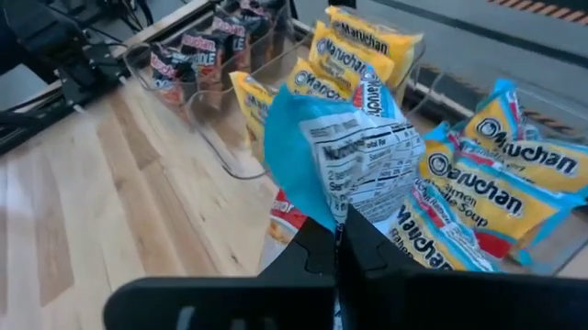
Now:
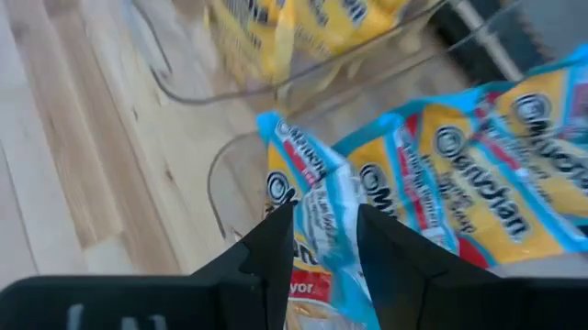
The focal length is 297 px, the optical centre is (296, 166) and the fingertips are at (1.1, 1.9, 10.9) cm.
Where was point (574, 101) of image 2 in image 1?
[514, 114]
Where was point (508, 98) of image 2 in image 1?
[470, 127]
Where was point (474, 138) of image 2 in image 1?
[456, 156]
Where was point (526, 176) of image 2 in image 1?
[502, 166]
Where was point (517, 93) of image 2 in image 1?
[475, 123]
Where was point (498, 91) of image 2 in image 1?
[462, 125]
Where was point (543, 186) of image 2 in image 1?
[522, 173]
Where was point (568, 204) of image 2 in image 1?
[546, 180]
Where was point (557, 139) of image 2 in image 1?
[517, 141]
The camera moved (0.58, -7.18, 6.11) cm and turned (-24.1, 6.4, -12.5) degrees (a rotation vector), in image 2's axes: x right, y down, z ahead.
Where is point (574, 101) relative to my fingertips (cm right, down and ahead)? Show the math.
In image 1: (514, 114)
Lens distortion: small
With the camera's turn undone = (514, 114) rotated by (24.1, -6.4, 12.5) degrees = (512, 30)
Parallax in y = 30 − 101 = -71 px
Pixels from centre = 30 − 166 = -136 px
Depth = (focal length × move down − pixels from centre × move ahead) ÷ parallax = (297 × (-7.18) − (-136) × 6.11) ÷ (-71) = (-2132.46 − (-830.96)) ÷ (-71) = -1301.5 ÷ (-71) = 18.3 cm
Right of the camera ≈ 17.4 cm
Down from the camera ≈ -4.1 cm
Offset = (right, down, depth) − fingertips = (17.4, -4.1, 18.3) − (1.1, 1.9, 10.9) = (16.3, -6.0, 7.4) cm
If I closed now, would that point be between the fingertips? no
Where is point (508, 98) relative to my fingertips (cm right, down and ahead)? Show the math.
In image 1: (470, 127)
Lens distortion: small
With the camera's turn undone = (470, 127) rotated by (24.1, -6.4, 12.5) degrees = (465, 33)
Parallax in y = 33 − 98 = -65 px
Pixels from centre = 33 − 166 = -133 px
Depth = (focal length × move down − pixels from centre × move ahead) ÷ parallax = (297 × (-7.18) − (-133) × 6.11) ÷ (-65) = (-2132.46 − (-812.63)) ÷ (-65) = -1319.83 ÷ (-65) = 20.3 cm
Right of the camera ≈ 14.7 cm
Down from the camera ≈ -4.7 cm
Offset = (right, down, depth) − fingertips = (14.7, -4.7, 20.3) − (1.1, 1.9, 10.9) = (13.6, -6.6, 9.4) cm
If I closed now, would that point be between the fingertips? no
